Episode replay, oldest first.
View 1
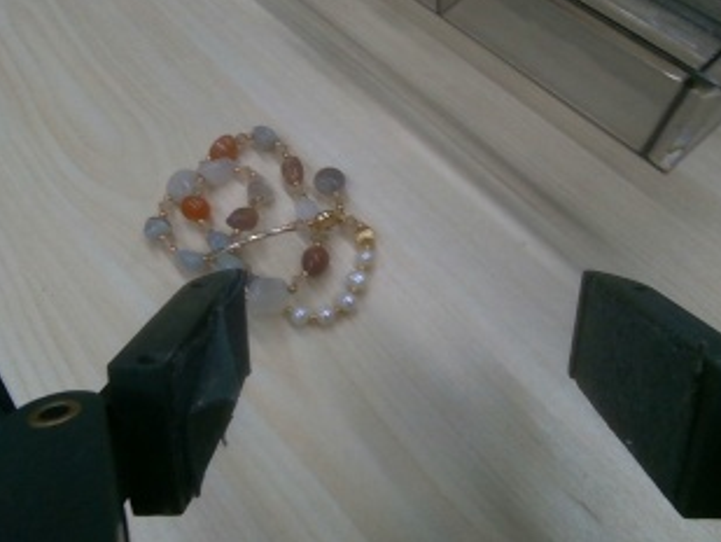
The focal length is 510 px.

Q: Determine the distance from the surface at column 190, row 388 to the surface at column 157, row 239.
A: 9.9 cm
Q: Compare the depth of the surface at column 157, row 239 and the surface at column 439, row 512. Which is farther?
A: the surface at column 157, row 239
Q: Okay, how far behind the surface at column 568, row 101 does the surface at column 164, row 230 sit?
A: 2.1 cm
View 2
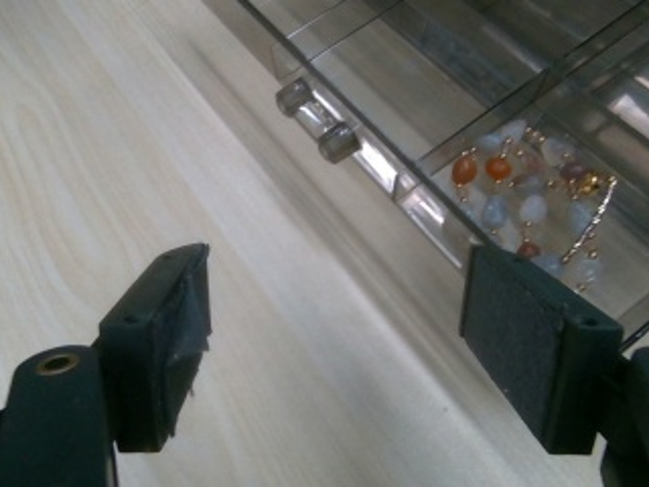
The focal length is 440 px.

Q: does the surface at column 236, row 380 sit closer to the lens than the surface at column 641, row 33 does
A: yes
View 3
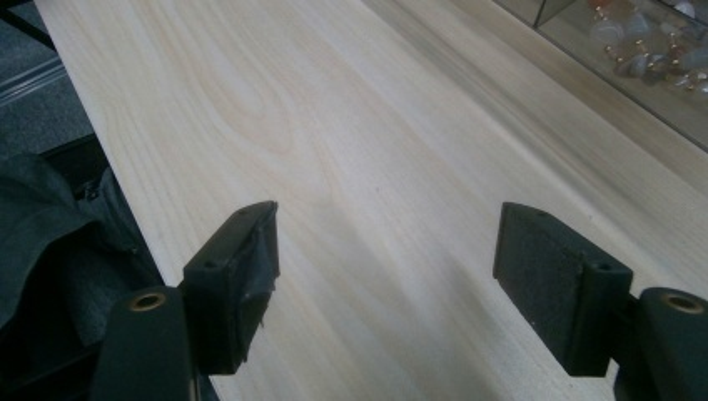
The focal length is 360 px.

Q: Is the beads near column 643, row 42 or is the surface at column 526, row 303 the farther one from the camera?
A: the beads near column 643, row 42
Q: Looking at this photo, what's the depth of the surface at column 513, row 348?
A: 11.4 cm
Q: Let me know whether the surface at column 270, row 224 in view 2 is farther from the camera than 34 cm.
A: no
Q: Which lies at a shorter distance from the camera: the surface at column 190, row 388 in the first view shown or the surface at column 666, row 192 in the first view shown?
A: the surface at column 190, row 388 in the first view shown
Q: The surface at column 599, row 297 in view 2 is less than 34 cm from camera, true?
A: yes
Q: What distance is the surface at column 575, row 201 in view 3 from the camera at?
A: 13.3 cm
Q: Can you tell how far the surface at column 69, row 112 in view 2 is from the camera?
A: 20.0 cm
